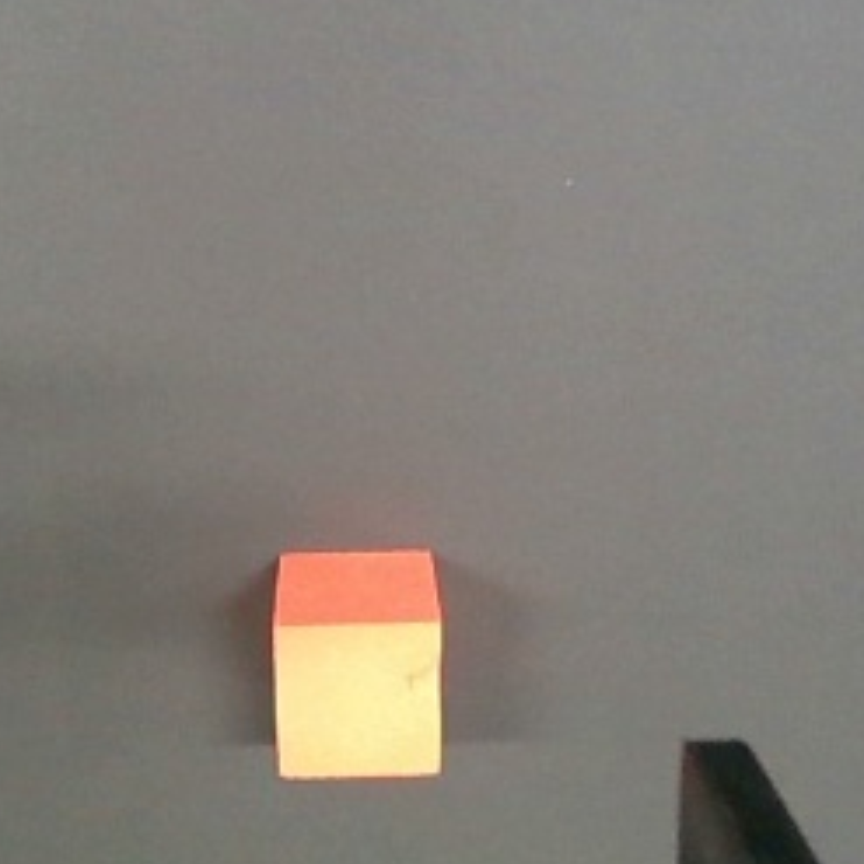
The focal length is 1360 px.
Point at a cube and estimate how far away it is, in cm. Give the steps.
Position in the image: (355, 617)
Opposite edges: (356, 554), (356, 774)
Size in pixels = 774 - 554 = 220 px
Actual size: about 8.2 cm
Distance from the camera = focal length * actual size / size in pixels = 1360 * 8.2 / 220 = 50.7 cm
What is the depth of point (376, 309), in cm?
51.6
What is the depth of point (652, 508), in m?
0.54
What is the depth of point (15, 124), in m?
0.50
